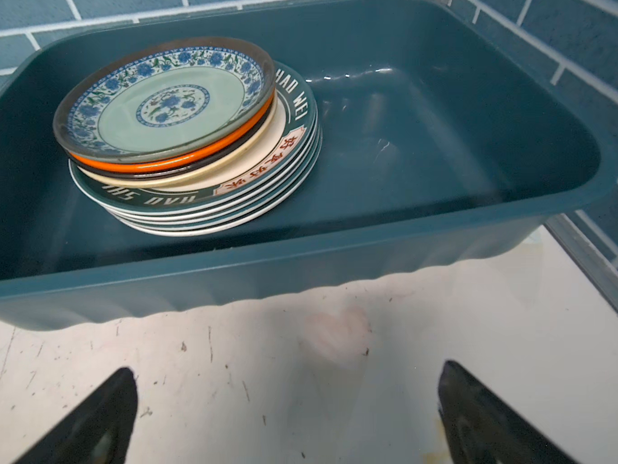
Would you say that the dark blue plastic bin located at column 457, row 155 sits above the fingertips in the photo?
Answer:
Yes.
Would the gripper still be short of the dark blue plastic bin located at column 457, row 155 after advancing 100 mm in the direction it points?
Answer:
yes
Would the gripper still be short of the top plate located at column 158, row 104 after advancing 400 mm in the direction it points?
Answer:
no
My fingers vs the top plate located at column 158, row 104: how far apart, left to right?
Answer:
Estimate: 9.0 cm to the left.
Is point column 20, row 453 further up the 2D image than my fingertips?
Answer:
No.
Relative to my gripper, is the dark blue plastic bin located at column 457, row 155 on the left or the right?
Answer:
Right, as far as I can tell.
